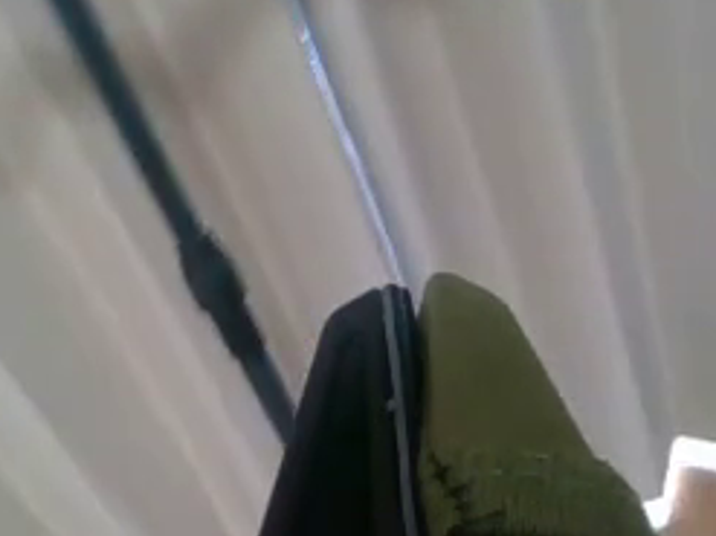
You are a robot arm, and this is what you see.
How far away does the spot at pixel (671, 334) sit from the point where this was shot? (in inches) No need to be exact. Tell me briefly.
In camera coordinates, the spot at pixel (671, 334) has a depth of 45 inches.
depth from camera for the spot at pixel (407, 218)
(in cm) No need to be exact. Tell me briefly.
The spot at pixel (407, 218) is at a depth of 91 centimetres.
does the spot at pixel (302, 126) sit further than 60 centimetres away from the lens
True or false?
True
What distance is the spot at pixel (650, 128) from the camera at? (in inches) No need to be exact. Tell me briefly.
The camera is separated from the spot at pixel (650, 128) by 38 inches.
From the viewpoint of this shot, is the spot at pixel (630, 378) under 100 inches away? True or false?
True
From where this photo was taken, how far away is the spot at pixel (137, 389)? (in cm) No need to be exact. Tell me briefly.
The spot at pixel (137, 389) is at a depth of 99 centimetres.
